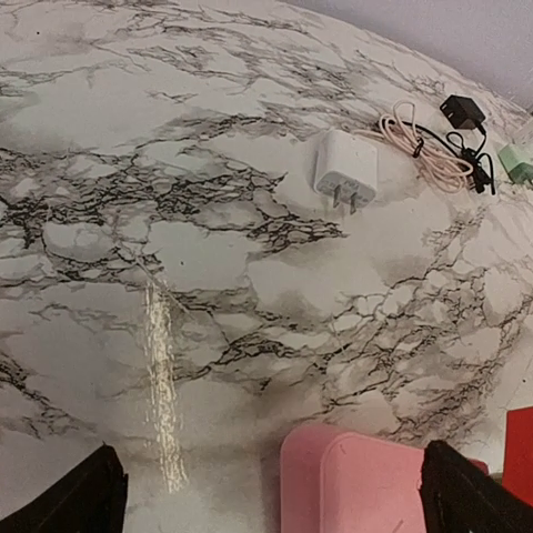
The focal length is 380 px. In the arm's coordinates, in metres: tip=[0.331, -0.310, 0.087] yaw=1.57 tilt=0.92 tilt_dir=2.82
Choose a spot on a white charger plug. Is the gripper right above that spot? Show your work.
White charger plug: pixel (347, 160)
Where the gripper would land: (209, 453)
Error right in the picture ≈ 0.078 m
Error up in the picture ≈ 0.174 m
Picture right, in the arm's axes = (cos(yaw), sin(yaw)) = (cos(1.57), sin(1.57)) = (0.001, 1.000)
Picture up, in the arm's axes = (-sin(yaw), cos(yaw)) = (-1.000, 0.001)
Move = error right · picture right + error up · picture up = 0.078 · (0.001, 1.000) + 0.174 · (-1.000, 0.001) = (-0.174, 0.078) m
Goal = tip + move = (0.331, -0.310) + (-0.174, 0.078) = (0.157, -0.232) m
Length of the move = √((-0.174)² + 0.078²) = 0.191 m
Lined up (within 0.02 m)? 0.191 ≥ 0.02, so no
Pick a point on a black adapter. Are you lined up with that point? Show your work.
Black adapter: pixel (460, 110)
Where the gripper would land: (209, 453)
Error right in the picture ≈ 0.261 m
Error up in the picture ≈ 0.325 m
Picture right, in the arm's axes = (cos(yaw), sin(yaw)) = (cos(1.57), sin(1.57)) = (0.001, 1.000)
Picture up, in the arm's axes = (-sin(yaw), cos(yaw)) = (-1.000, 0.001)
Move = error right · picture right + error up · picture up = 0.261 · (0.001, 1.000) + 0.325 · (-1.000, 0.001) = (-0.325, 0.261) m
Goal = tip + move = (0.331, -0.310) + (-0.325, 0.261) = (0.006, -0.049) m
Length of the move = √((-0.325)² + 0.261²) = 0.417 m
Lined up (within 0.02 m)? 0.417 ≥ 0.02, so no
